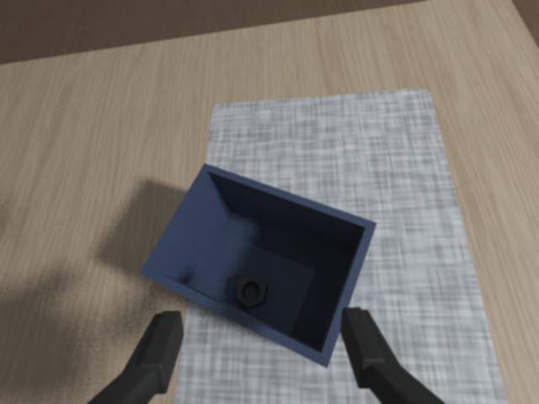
<question>what sideways move puts the gripper in line with the bin located at (268, 247)? Answer in mm. A rough figure will do. Say it as you would aloud.</question>
<answer>Right: five millimetres.</answer>
<question>what sideways move puts the gripper in line with point (467, 258)? Answer in mm. A rough figure will do. Say it as you would aloud.</question>
<answer>Right: one hundred forty-three millimetres.</answer>
<question>what sideways move puts the gripper in line with point (19, 269)? Answer in mm. A rough figure will do. Say it as you would aloud.</question>
<answer>Left: two hundred four millimetres.</answer>
